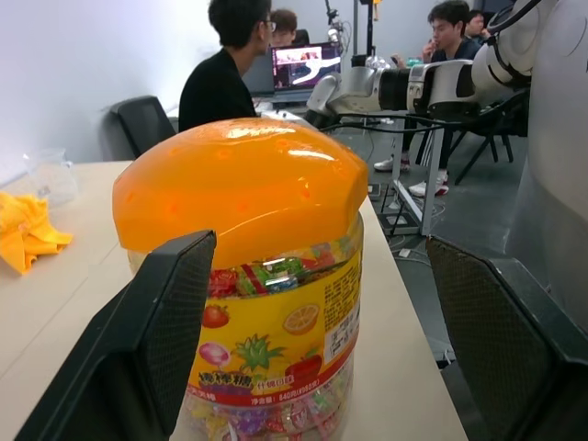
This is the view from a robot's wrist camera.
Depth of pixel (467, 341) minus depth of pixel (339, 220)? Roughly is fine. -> Around -7cm, I think.
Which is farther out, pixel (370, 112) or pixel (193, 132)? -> That's pixel (370, 112).
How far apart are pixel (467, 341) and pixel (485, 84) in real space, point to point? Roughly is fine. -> About 40cm.
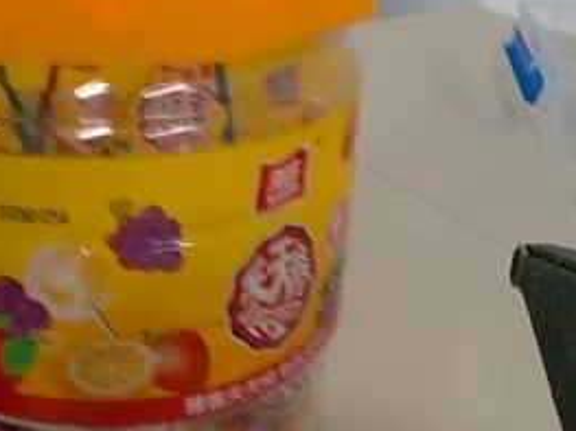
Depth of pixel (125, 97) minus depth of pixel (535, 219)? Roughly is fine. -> Around -36cm, I think.
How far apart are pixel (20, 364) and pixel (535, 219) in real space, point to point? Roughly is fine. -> About 39cm.
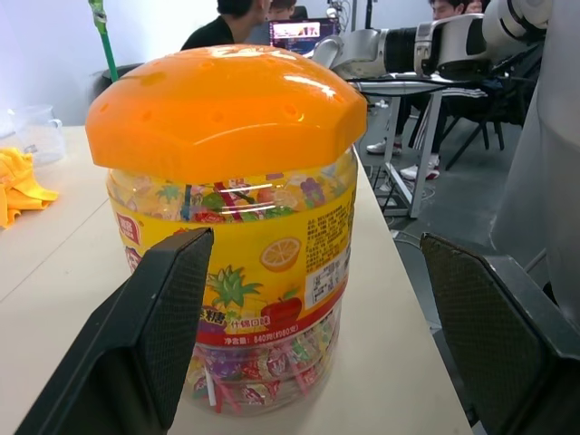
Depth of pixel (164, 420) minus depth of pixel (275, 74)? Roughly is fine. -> Around -7cm, I think.
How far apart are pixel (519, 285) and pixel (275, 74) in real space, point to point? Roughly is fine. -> About 11cm.
